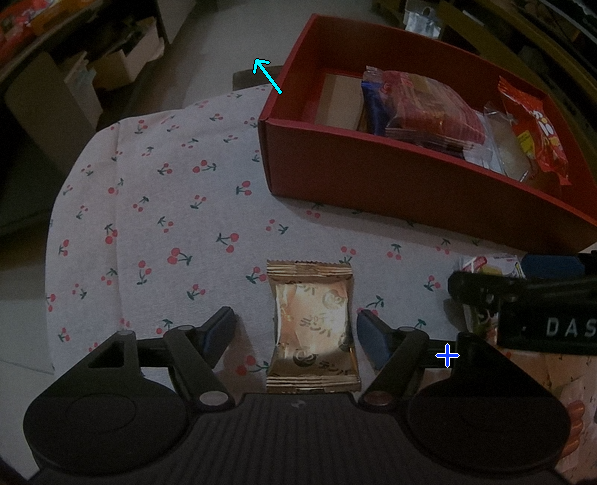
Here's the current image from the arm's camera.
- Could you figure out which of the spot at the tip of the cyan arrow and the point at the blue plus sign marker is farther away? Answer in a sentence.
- The spot at the tip of the cyan arrow sits farther back.
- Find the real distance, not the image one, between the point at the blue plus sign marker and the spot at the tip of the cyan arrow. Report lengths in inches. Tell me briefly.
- Around 37.2 inches.
